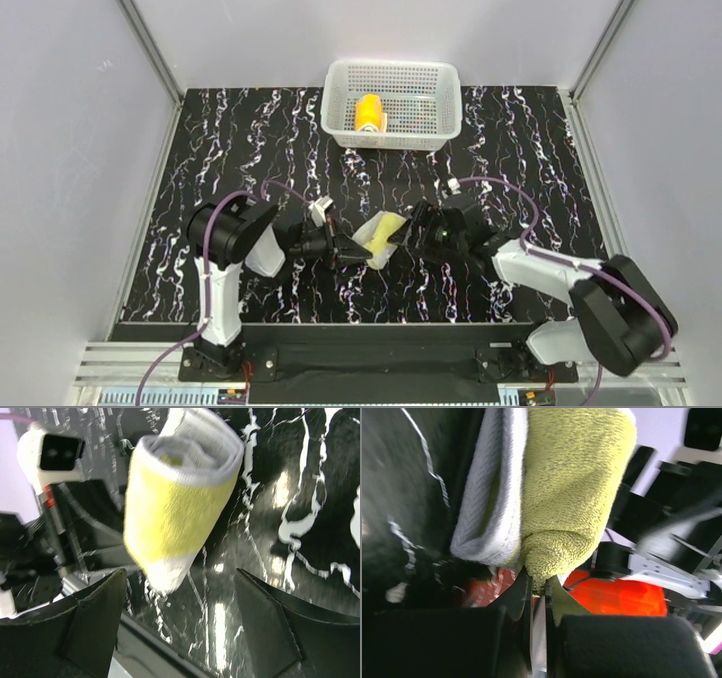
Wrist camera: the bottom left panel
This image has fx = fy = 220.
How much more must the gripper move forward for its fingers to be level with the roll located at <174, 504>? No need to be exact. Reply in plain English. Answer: Along where the gripper points, the separation between its tips and the roll located at <174, 504> is 2 cm.
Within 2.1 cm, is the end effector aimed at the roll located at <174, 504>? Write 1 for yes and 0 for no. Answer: 0
